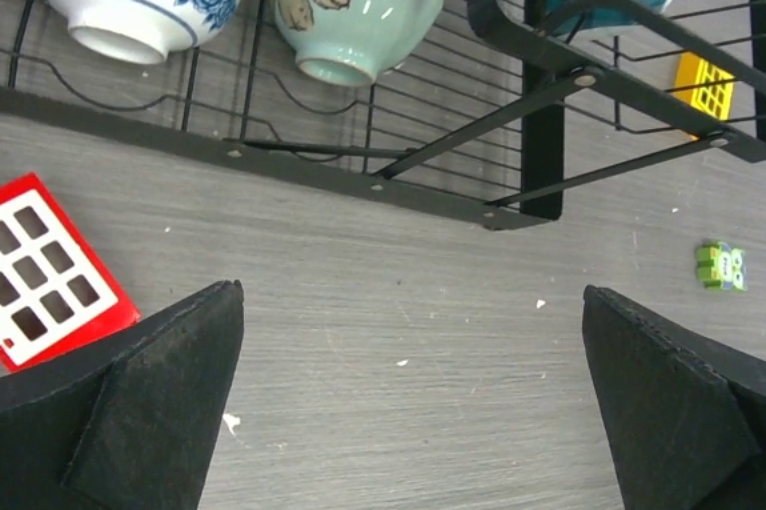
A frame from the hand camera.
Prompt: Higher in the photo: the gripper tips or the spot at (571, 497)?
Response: The gripper tips.

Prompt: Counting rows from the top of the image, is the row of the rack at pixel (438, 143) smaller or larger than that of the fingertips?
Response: Smaller.

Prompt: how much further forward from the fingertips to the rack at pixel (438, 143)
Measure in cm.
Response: 15.2

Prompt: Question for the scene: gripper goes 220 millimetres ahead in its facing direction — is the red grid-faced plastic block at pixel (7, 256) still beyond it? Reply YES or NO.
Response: NO.

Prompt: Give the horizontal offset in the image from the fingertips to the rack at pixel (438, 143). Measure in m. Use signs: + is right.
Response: 0.013

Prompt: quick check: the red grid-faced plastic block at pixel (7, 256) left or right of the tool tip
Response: left

